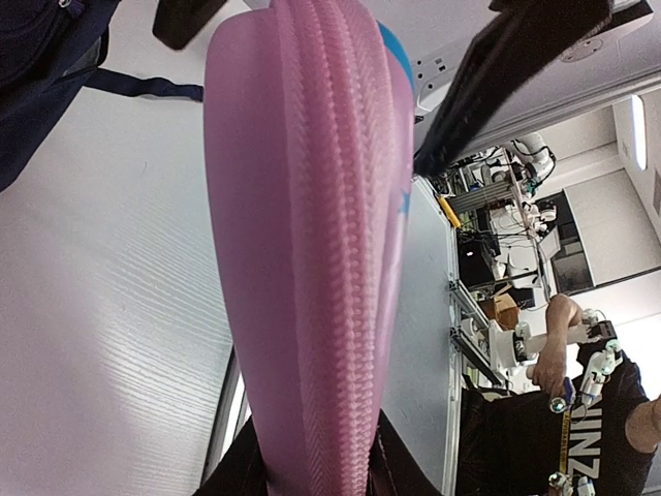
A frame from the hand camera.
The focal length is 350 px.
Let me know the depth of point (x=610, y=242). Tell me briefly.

Roughly 379.6 cm from the viewpoint.

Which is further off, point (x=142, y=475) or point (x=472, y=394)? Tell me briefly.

Point (x=472, y=394) is the more distant one.

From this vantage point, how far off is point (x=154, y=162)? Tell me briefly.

Estimated at 29.7 cm.

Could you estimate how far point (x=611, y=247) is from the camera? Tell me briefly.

The camera is 376.4 cm from point (x=611, y=247).

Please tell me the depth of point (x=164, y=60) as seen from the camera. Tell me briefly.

Around 33.1 cm.

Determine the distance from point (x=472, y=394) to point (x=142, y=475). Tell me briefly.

It's about 91.7 cm.

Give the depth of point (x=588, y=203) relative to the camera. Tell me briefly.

Roughly 423.9 cm from the viewpoint.

